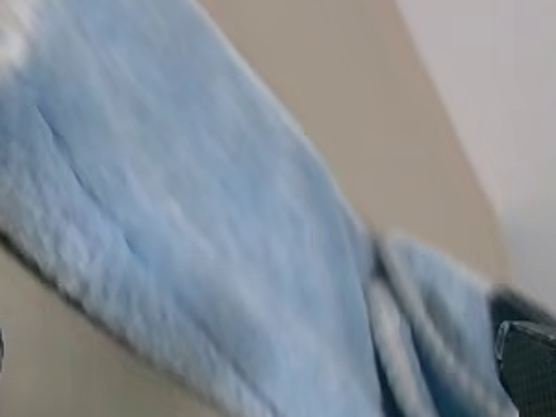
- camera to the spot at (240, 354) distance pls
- roughly 0.158 m
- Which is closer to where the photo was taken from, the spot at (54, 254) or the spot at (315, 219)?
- the spot at (54, 254)
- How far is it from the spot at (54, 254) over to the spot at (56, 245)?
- roughly 0.002 m
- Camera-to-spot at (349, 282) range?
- roughly 0.251 m
